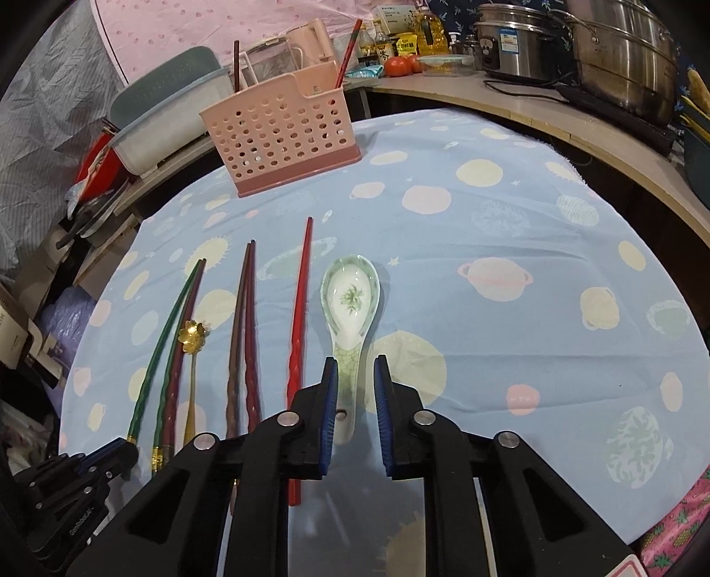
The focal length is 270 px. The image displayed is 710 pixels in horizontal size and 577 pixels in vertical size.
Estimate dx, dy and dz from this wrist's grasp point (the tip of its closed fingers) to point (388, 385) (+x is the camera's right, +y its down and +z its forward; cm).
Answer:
(1.0, -0.4, -3.2)

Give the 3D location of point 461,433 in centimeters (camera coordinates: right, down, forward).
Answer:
(3.0, 3.9, 6.9)

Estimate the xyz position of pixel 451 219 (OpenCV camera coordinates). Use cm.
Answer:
(8.0, -6.7, 21.7)

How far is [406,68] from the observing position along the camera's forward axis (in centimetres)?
65.0

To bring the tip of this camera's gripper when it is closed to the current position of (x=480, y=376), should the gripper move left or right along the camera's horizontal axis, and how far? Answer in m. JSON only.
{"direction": "right", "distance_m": 0.064}

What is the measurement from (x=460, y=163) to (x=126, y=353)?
0.43m

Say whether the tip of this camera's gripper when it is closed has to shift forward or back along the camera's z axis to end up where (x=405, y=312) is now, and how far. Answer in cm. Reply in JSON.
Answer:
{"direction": "forward", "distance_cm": 4.0}

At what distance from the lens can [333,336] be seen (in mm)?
165

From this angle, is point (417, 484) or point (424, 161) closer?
point (417, 484)

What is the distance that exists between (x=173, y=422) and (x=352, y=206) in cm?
24.7

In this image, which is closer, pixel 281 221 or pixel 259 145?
pixel 281 221

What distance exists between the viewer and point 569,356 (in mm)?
122

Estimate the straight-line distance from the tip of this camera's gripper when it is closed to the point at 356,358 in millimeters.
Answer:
24

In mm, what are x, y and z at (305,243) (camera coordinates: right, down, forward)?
(-46, -49, 237)

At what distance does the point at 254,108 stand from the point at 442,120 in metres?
0.32

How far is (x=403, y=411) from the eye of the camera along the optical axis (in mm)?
83

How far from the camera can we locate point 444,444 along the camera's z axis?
0.213 feet

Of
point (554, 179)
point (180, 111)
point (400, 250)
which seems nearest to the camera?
point (400, 250)

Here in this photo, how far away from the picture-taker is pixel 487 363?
136mm

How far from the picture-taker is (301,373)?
15.8 centimetres

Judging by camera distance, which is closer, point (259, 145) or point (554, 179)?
point (554, 179)

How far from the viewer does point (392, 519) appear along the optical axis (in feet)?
0.32

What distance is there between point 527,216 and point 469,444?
0.687 feet

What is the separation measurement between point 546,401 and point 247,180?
404mm

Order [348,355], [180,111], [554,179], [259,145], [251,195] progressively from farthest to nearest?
[180,111] > [251,195] > [259,145] > [554,179] > [348,355]

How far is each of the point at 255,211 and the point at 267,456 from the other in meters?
0.31

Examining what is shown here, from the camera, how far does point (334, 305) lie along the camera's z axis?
17.7cm
